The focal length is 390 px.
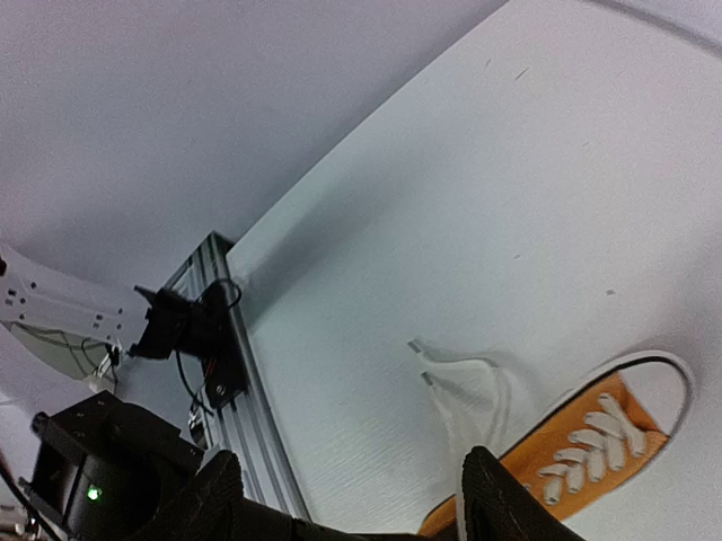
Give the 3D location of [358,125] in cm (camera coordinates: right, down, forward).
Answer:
(0.9, -23.5, 59.7)

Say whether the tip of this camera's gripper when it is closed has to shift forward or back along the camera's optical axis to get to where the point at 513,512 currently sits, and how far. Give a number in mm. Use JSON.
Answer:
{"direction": "back", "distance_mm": 32}

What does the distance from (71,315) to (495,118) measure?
1.712 feet

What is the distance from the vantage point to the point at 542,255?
33.5cm

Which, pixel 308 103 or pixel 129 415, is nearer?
pixel 129 415

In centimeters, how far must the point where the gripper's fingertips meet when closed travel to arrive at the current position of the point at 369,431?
29.5

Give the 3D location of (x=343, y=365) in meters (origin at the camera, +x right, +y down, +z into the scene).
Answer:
(-0.010, 0.103, 0.417)

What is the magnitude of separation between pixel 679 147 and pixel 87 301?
0.618 meters

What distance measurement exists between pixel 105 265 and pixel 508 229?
2.027 feet

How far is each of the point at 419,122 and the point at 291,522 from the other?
48.3cm

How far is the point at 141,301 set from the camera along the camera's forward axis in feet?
1.297

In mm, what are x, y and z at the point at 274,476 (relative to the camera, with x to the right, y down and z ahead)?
(-89, 235, 398)

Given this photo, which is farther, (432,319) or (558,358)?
(432,319)

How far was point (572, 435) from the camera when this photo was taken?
228mm

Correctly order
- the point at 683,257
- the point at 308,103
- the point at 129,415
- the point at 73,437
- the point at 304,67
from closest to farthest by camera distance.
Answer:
1. the point at 73,437
2. the point at 129,415
3. the point at 683,257
4. the point at 304,67
5. the point at 308,103

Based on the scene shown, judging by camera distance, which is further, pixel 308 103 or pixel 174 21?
pixel 308 103

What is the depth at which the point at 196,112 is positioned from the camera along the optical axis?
0.480 metres

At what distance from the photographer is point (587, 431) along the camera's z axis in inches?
8.63

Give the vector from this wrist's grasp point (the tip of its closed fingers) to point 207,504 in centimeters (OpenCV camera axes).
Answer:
(-3.4, -0.1, -2.4)

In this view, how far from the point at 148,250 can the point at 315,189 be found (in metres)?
0.305

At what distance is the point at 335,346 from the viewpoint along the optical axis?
43.3 centimetres

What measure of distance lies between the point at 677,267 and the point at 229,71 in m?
0.557

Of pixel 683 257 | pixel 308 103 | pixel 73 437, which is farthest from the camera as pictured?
pixel 308 103

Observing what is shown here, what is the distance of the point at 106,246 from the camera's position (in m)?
0.556

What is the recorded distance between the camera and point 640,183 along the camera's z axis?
29.7 cm

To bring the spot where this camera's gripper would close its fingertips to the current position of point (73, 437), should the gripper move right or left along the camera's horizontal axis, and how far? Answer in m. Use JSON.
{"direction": "left", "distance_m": 0.133}

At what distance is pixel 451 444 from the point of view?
31.6 cm
